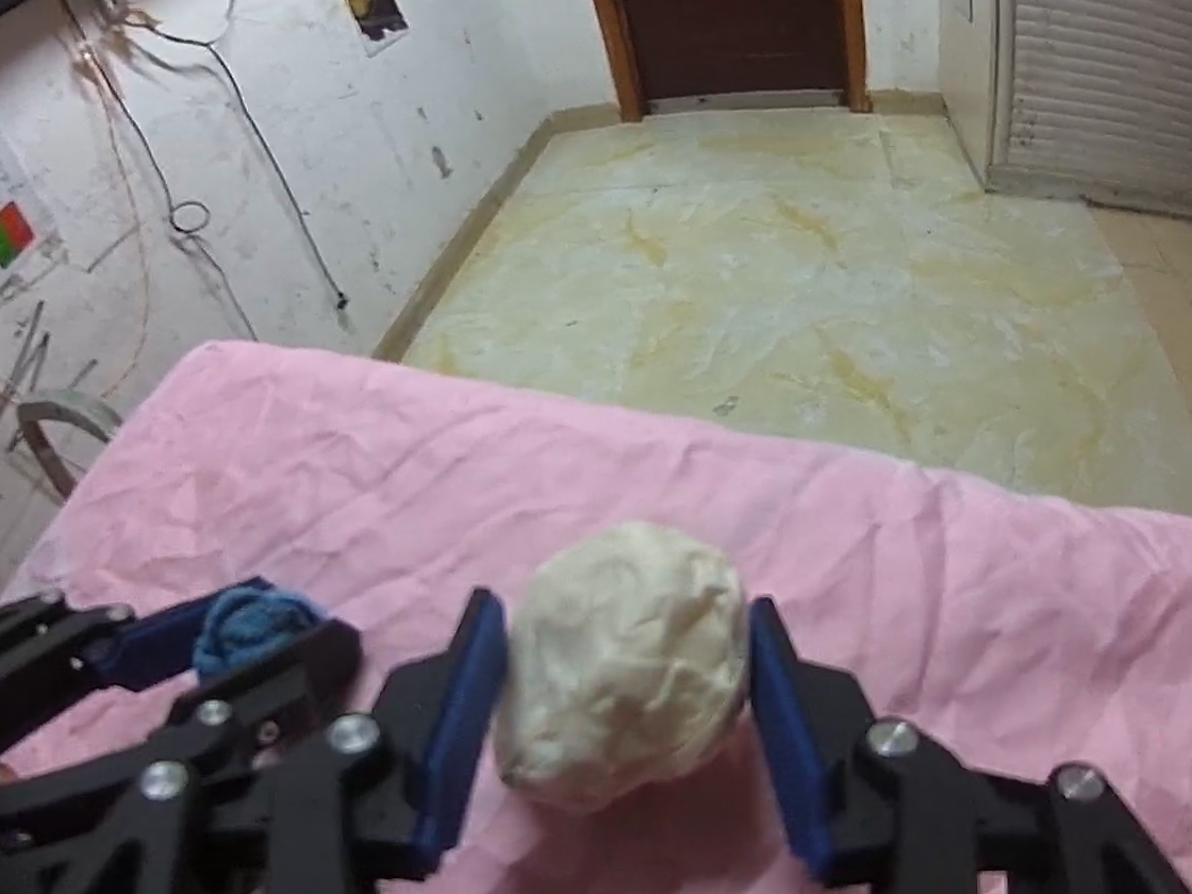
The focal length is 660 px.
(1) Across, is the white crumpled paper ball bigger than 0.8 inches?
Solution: Yep.
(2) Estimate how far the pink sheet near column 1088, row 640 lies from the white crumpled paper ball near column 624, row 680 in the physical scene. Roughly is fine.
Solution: 4 inches.
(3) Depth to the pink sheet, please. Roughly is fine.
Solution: 4 inches.
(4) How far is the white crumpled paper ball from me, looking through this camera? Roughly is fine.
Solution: 4 inches.
